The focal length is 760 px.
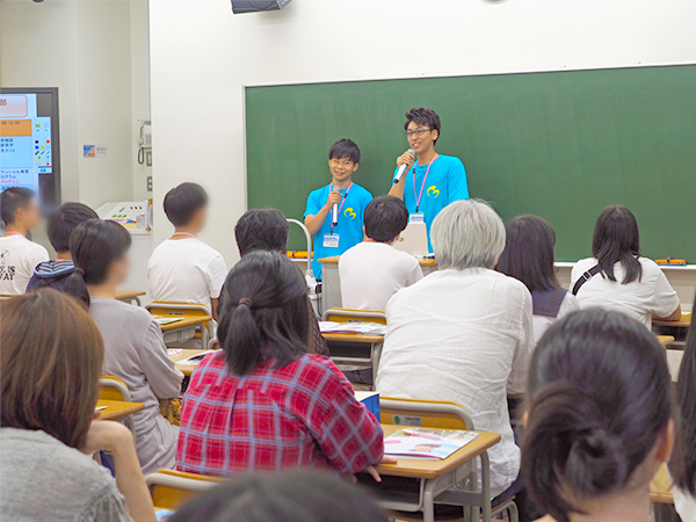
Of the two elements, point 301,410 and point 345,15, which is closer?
point 301,410

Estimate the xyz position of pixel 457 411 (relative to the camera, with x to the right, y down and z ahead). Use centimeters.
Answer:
(32, 44, 220)

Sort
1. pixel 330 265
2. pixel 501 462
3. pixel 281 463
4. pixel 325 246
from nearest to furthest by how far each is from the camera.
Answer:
pixel 281 463 < pixel 501 462 < pixel 330 265 < pixel 325 246

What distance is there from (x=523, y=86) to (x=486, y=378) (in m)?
3.81

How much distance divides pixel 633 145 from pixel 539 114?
28.0 inches

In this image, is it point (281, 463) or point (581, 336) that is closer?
point (581, 336)

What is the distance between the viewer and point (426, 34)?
597 centimetres

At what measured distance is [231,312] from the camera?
1821 millimetres

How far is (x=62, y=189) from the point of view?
7582 mm

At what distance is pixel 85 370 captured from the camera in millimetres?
1272

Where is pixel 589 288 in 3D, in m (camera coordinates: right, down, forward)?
(1.22, 0.14, 3.82)

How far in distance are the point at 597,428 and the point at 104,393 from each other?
6.63ft

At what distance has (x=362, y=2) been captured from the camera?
6121 mm

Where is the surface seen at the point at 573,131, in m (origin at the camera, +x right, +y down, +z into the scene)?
(1.67, -0.96, 5.61)

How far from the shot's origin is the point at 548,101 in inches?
222

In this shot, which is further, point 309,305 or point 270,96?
point 270,96

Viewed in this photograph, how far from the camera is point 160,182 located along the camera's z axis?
6.84 metres

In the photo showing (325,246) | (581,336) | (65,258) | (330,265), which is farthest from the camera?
(325,246)

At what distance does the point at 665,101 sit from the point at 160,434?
14.2 feet

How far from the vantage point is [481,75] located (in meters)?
5.78

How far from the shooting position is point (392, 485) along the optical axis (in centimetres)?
213

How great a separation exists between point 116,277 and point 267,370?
3.87ft

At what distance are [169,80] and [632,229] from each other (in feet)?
14.8
